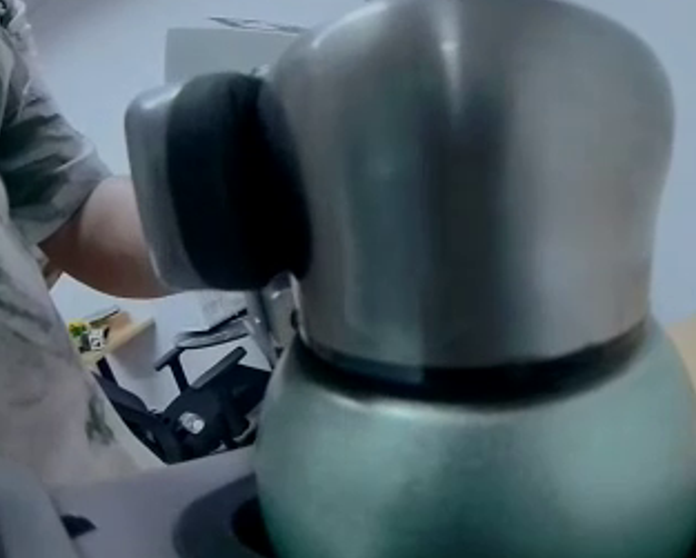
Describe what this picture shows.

A close-up of a rounded green container with a silver metal top and a black and silver part on its side, with a person in a patterned short-sleeved shirt at the left and a black office chair in the background.

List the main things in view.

Metal-topped green container, person's arm, black office chair, desk

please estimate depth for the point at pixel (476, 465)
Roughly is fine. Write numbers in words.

two inches

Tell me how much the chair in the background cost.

Can't tell its price from a photo

